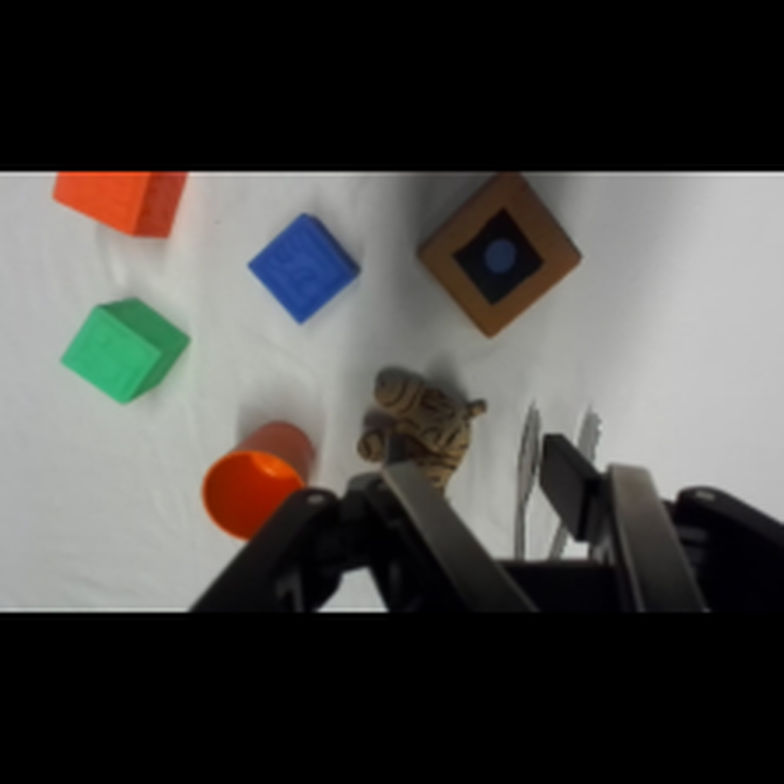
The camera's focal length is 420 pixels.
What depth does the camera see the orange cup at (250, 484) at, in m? 0.38 metres
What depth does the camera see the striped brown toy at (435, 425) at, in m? 0.32 metres
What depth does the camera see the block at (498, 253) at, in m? 0.31 metres
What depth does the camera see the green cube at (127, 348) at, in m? 0.32 metres
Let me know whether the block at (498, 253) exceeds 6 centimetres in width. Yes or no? yes
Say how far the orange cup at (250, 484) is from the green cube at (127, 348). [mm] 150 millimetres
